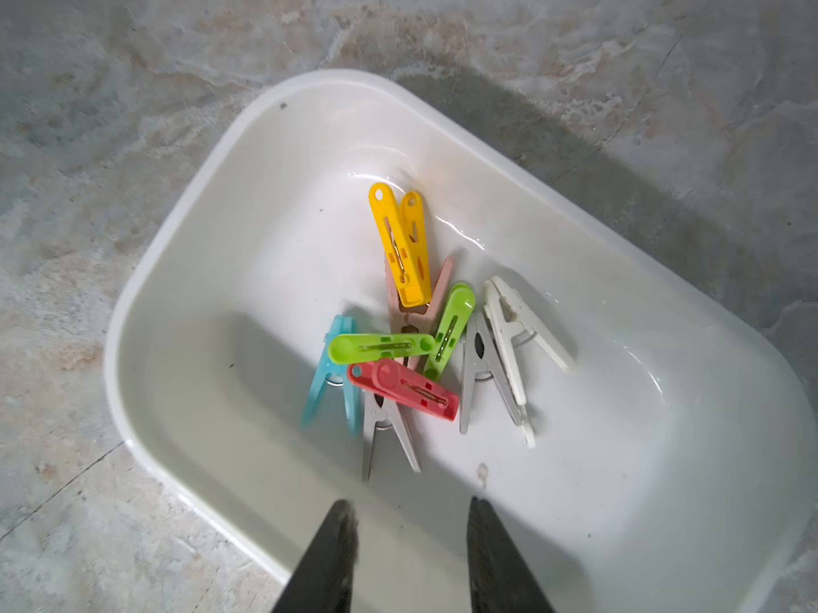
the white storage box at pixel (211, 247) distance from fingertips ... 13.5 centimetres.
